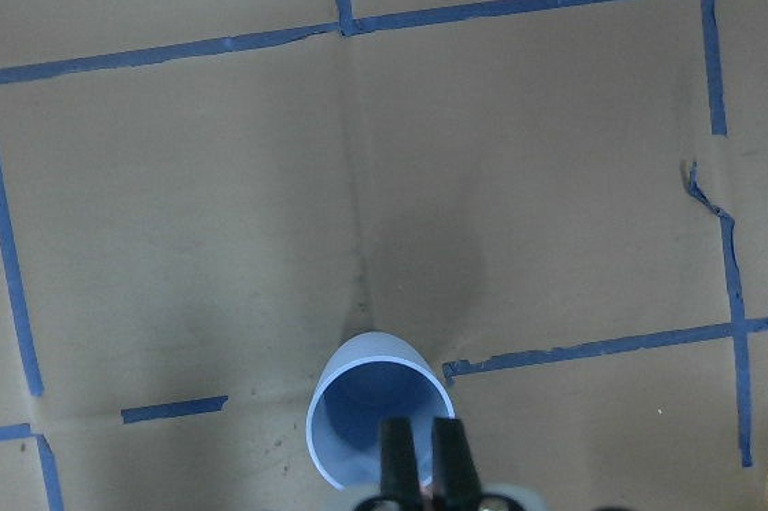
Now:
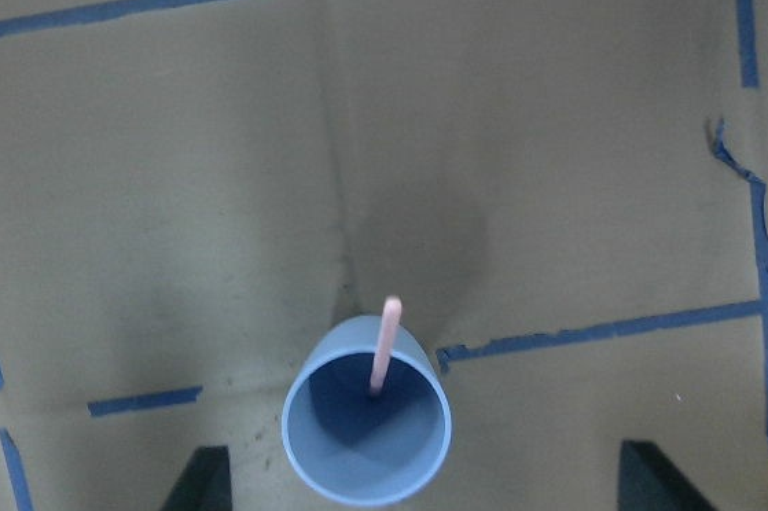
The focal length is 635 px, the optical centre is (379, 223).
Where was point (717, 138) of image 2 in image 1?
[691, 178]
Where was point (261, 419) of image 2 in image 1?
[281, 427]
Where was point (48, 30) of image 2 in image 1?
[102, 72]
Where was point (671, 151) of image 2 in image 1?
[650, 189]
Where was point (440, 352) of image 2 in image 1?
[445, 366]
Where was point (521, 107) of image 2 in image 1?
[519, 148]
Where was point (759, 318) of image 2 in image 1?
[730, 339]
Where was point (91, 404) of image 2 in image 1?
[124, 412]
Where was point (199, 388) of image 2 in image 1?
[225, 397]
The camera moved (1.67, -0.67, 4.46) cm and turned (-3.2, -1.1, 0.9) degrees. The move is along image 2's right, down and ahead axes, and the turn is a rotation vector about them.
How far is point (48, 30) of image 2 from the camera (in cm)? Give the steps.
In image 1: (102, 72)
Lens distortion: small
Without the rotation = (102, 72) rotated by (3.2, 1.1, -0.9) degrees = (110, 40)
Parallax in x = 110 - 48 = 62 px
Pixels from centre = 110 - 379 = -269 px
Depth = (focal length · move right - pixels from centre · move ahead) / parallax = (635 · 1.67 - (-269) · 4.46) / 62 = (1060.45 - (-1199.74)) / 62 = 2260.19 / 62 = 36.5 cm
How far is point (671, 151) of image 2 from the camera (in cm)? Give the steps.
In image 1: (650, 189)
Lens distortion: small
Without the rotation = (650, 189) rotated by (3.2, 1.1, -0.9) degrees = (665, 148)
Parallax in x = 665 - 671 = -6 px, too small to triangulate
Estimated depth ≈ 37.9 cm
